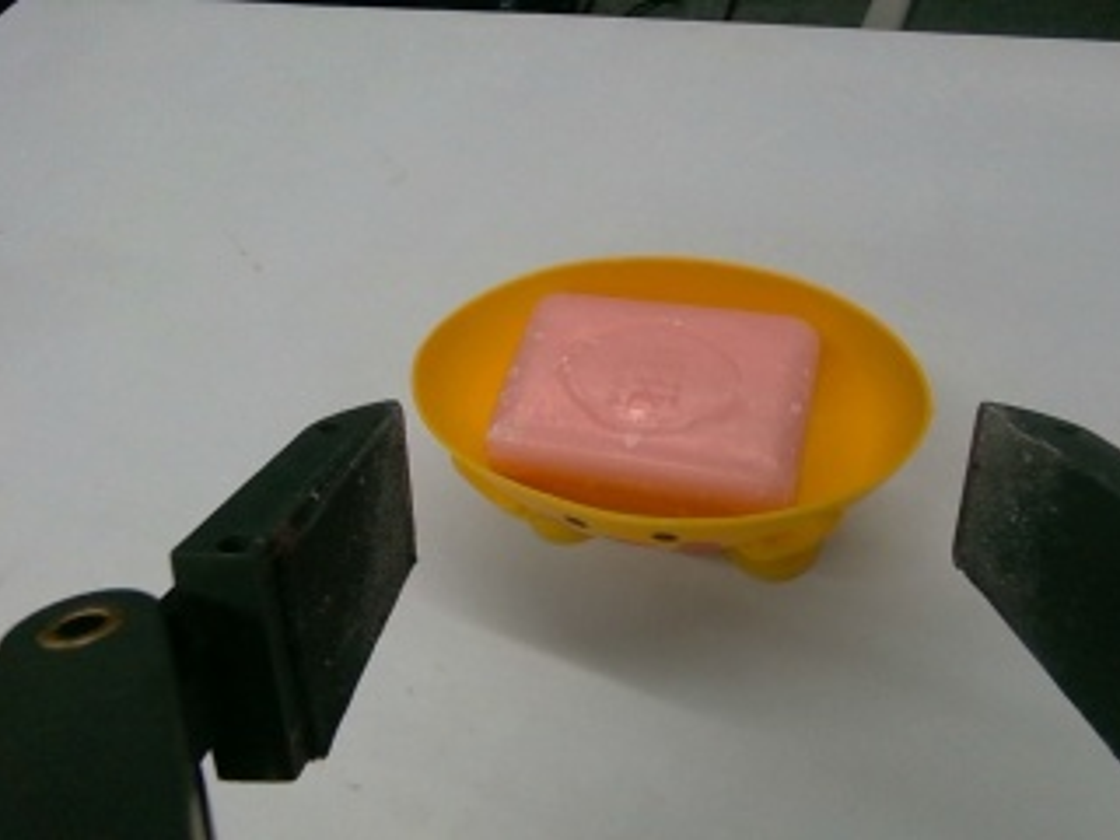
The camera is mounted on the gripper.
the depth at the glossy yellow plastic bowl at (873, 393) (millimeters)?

185 millimeters

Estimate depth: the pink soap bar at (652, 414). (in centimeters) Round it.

18 centimeters

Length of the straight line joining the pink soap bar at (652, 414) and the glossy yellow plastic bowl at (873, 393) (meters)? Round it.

0.05 meters

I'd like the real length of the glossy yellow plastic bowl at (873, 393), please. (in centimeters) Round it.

12 centimeters

